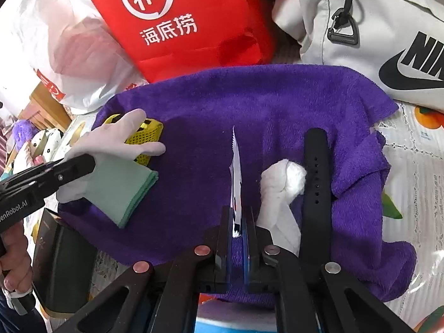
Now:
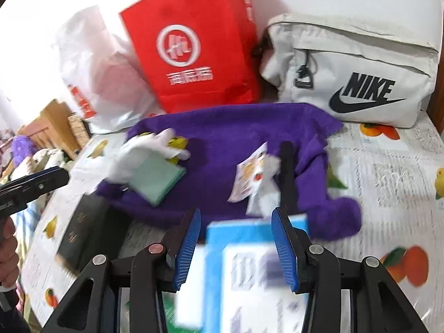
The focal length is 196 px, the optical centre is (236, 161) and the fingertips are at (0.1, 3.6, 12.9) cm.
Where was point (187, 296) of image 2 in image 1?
out of view
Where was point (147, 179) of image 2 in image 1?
[107, 191]
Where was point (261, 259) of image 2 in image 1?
out of view
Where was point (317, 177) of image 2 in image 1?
[372, 214]
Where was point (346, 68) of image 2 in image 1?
[410, 22]
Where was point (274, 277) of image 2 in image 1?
out of view
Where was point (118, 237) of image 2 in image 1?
[86, 263]
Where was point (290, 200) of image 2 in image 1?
[319, 247]
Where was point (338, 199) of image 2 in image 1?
[394, 252]
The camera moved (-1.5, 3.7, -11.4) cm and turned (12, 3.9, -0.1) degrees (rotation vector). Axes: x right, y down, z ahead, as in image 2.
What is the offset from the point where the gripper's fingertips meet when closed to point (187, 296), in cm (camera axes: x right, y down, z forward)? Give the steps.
Match in image 1: out of view, so can't triangulate
Depth ≈ 13.6 cm
Right of the camera ≈ -4.2 cm
Down from the camera ≈ 11.7 cm
From the fingertips = (right, down, depth) − fingertips = (-4.2, 11.7, 13.6) − (0.1, 3.6, 12.9) = (-4.3, 8.1, 0.7) cm
Would closing now pinch that exact spot? no
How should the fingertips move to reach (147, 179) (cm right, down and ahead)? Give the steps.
Match in image 1: (107, 191)
Lens distortion: too large to triangulate
Depth ≈ 26.3 cm
Right of the camera ≈ -12.8 cm
Down from the camera ≈ 2.6 cm
From the fingertips = (right, down, depth) − fingertips = (-12.8, 2.6, 26.3) − (0.1, 3.6, 12.9) = (-12.9, -1.0, 13.4) cm
Would closing now pinch that exact spot? no
